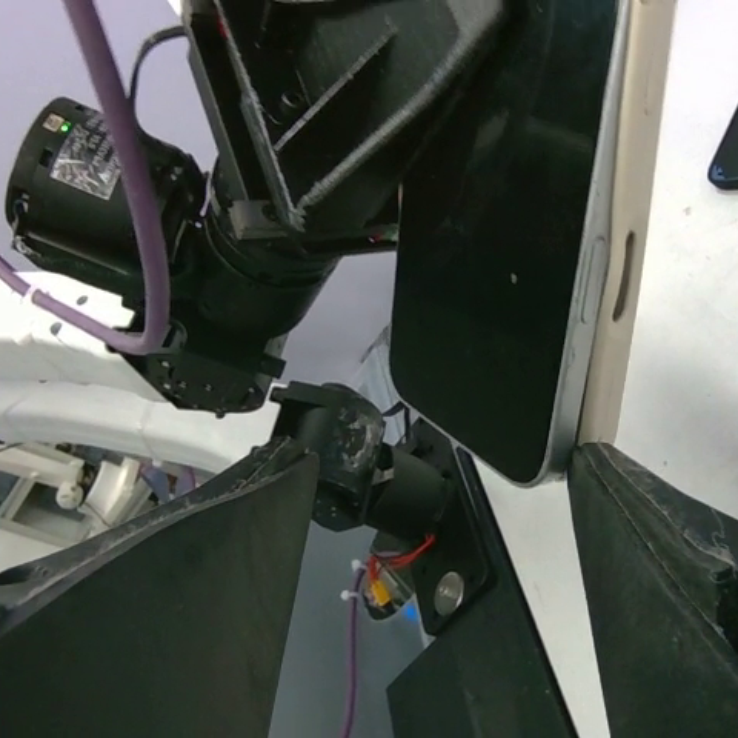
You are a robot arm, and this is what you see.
> Is the phone at column 505, row 231 leftward or rightward of the gripper?
From what I can see, right.
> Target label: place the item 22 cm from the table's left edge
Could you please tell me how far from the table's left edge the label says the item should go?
The label says it should go 22 cm from the table's left edge.
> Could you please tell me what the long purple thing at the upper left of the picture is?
It is a purple cable.
> The phone at column 505, row 231 — depth (inches)? Round it.
Roughly 6 inches from the viewpoint.
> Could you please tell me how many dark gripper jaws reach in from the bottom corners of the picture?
Two jaws
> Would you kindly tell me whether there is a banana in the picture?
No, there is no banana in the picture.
